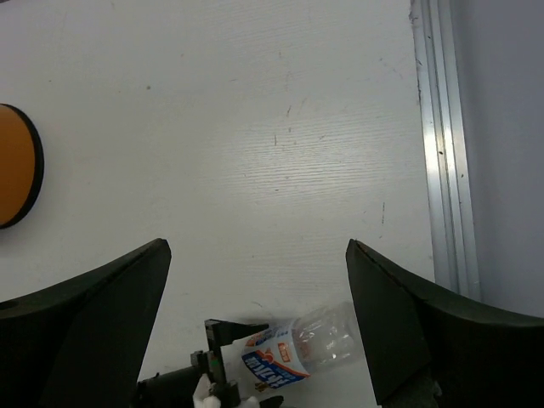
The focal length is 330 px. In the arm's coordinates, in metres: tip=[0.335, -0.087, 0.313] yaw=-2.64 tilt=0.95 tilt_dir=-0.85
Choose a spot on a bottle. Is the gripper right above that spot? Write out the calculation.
Bottle: pixel (318, 342)
Spot straight below the gripper: (334, 229)
Error right in the image ≈ -0.021 m
Error up in the image ≈ -0.151 m
Image right, in the arm's axes = (cos(yaw), sin(yaw)) = (cos(-2.64), sin(-2.64)) = (-0.877, -0.481)
Image up, in the arm's axes = (-sin(yaw), cos(yaw)) = (0.481, -0.877)
Move = error right × image right + error up × image up = -0.021 × (-0.877, -0.481) + (-0.151) × (0.481, -0.877) = (-0.054, 0.143) m
Goal = tip + move = (0.335, -0.087) + (-0.054, 0.143) = (0.281, 0.056) m
Length of the move = √((-0.054)² + 0.143²) = 0.153 m
Lined up (within 0.02 m)? 0.153 ≥ 0.02, so no
